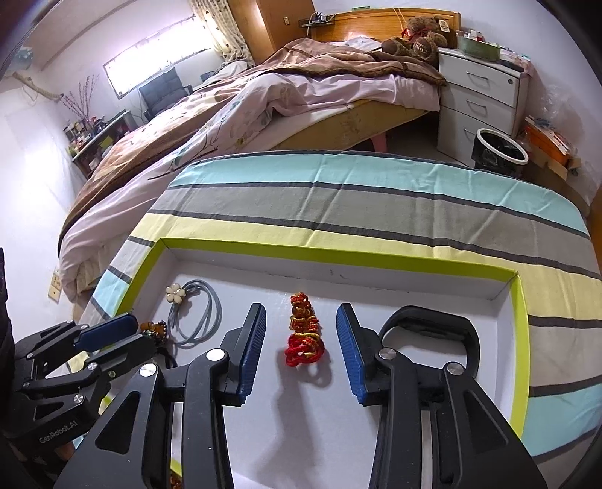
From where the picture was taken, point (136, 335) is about 11.5 centimetres away.
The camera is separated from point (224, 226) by 22.0 centimetres.
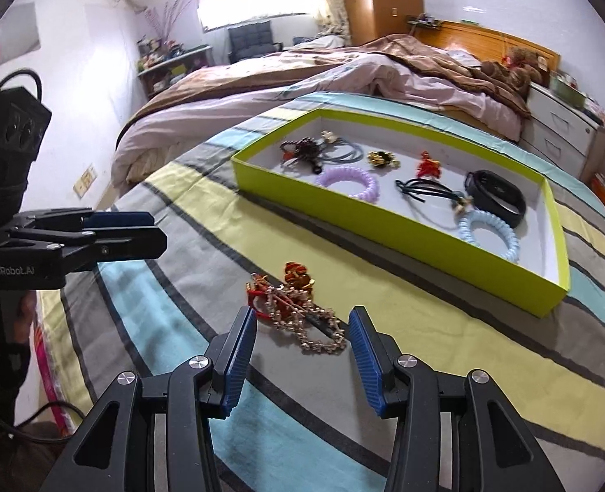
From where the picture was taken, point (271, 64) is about 117.2 centimetres away.
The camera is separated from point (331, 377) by 11.6 centimetres.
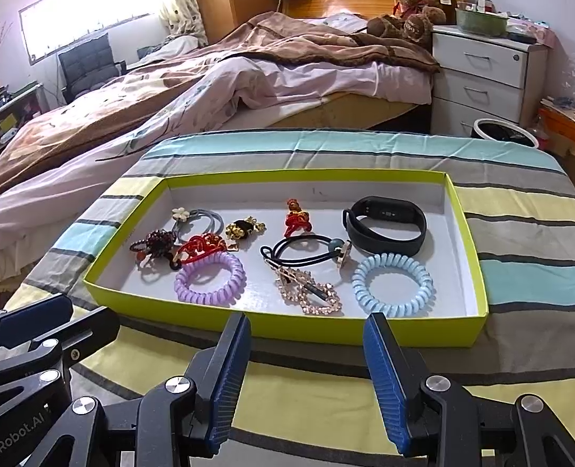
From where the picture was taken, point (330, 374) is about 17.5 centimetres away.
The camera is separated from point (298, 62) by 96.2 centimetres.
